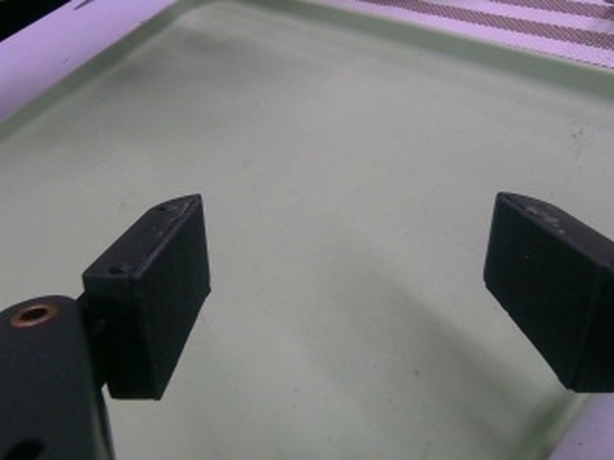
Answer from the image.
Q: Find the depth of the spot at (495, 112).
A: Approximately 0.184 metres.
Q: For the spot at (6, 290) and the spot at (181, 236), how much farther from the camera is the first?
A: Approximately 0.127 metres.
Q: Which sits closer to the camera, the spot at (448, 374) or the spot at (528, 117), in this frame?
A: The spot at (448, 374).
Q: What's the as-the-crow-flies distance from the spot at (6, 290) to the spot at (321, 135)?
A: Approximately 0.179 metres.
Q: From the camera, how far is the spot at (400, 48)?
A: Approximately 0.233 metres.
Q: Tell me the distance from the viewpoint to the spot at (321, 135).
A: Approximately 0.212 metres.
Q: Let me check the distance from the spot at (528, 117) to the spot at (400, 48).
A: Approximately 0.089 metres.
